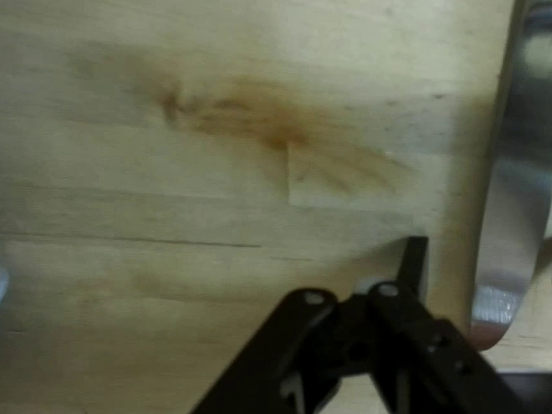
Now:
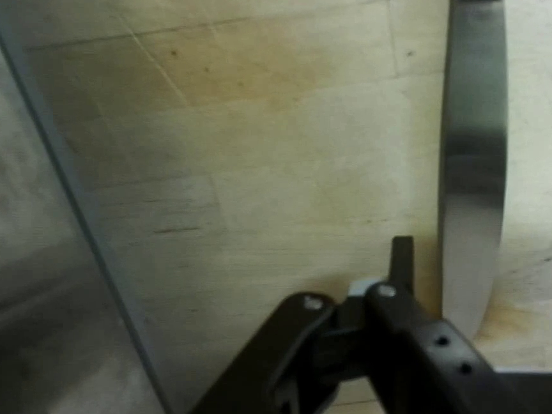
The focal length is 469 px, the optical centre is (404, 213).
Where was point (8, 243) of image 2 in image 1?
out of view
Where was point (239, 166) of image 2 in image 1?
out of view
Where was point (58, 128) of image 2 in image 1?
out of view
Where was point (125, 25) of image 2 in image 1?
out of view
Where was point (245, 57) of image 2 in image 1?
out of view
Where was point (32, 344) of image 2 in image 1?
out of view
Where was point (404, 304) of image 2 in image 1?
on the gripper
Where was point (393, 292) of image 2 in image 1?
on the gripper
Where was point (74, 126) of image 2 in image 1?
out of view
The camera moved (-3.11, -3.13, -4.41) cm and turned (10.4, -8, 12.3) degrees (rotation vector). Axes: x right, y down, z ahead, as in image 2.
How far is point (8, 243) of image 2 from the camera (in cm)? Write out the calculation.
Match in image 1: out of view, so can't triangulate
Depth ≈ 8.9 cm
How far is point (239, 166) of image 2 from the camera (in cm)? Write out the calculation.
Match in image 1: out of view, so can't triangulate
Depth ≈ 16.3 cm
